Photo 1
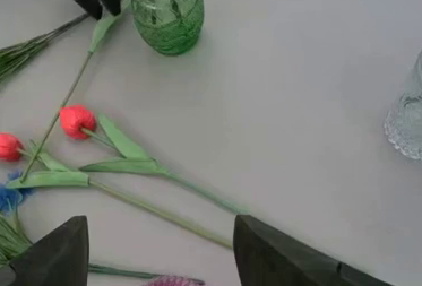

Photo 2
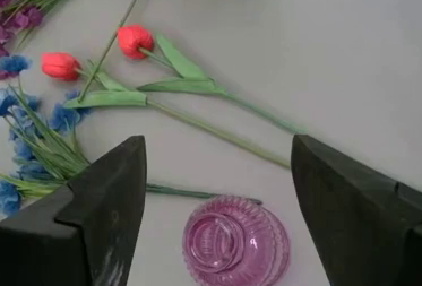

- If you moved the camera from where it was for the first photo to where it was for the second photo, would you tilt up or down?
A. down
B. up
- A
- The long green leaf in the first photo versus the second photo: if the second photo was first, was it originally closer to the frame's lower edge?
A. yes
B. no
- B
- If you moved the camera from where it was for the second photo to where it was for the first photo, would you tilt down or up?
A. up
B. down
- A
